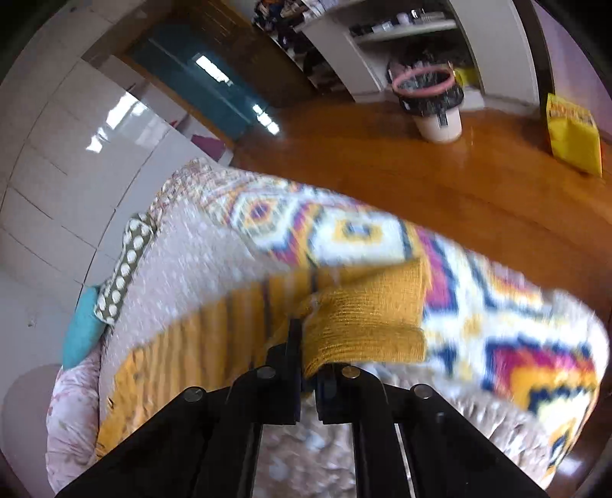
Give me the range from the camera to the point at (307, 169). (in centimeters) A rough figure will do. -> Around 134cm
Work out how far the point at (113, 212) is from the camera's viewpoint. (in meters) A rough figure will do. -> Around 1.57m
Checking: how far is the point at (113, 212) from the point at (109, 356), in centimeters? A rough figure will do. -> Around 164cm
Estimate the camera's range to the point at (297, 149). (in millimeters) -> Around 1534mm
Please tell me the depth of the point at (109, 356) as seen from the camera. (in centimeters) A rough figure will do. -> Around 55cm
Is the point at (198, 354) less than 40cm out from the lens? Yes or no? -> Yes
